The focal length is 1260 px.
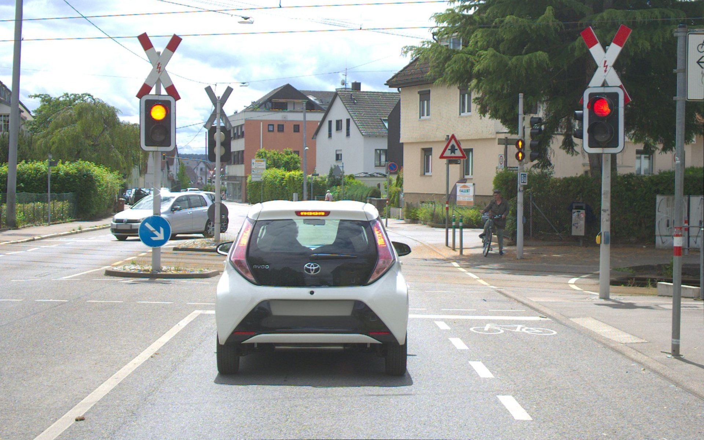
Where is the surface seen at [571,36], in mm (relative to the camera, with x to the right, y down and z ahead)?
(6213, -4989, 35258)

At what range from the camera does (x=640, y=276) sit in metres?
27.5

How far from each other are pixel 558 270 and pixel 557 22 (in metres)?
6.04

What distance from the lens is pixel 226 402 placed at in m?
9.23

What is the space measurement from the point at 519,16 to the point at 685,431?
84.0 feet

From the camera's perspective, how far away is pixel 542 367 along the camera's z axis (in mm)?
11395

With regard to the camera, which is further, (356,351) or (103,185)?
(103,185)

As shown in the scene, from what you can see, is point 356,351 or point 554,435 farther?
point 356,351

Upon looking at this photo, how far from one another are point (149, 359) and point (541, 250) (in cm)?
2252

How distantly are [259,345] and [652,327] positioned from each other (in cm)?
656

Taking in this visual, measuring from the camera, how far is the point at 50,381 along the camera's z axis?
1020 centimetres

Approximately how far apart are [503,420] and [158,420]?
93.5 inches

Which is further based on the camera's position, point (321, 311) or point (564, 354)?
point (564, 354)

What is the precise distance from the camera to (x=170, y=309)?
55.0 feet

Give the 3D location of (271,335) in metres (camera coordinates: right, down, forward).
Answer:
(-0.62, 0.96, 10.11)

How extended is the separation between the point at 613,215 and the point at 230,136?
426 inches

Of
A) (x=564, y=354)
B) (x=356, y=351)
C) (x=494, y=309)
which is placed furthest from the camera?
(x=494, y=309)

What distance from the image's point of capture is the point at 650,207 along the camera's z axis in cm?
3302

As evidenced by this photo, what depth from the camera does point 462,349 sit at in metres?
12.7

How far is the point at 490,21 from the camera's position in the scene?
1289 inches

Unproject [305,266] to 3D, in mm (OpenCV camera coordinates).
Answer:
(-354, 412, 10170)

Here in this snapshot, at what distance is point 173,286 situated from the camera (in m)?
20.8

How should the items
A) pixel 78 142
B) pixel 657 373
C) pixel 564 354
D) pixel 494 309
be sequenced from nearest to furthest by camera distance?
pixel 657 373
pixel 564 354
pixel 494 309
pixel 78 142
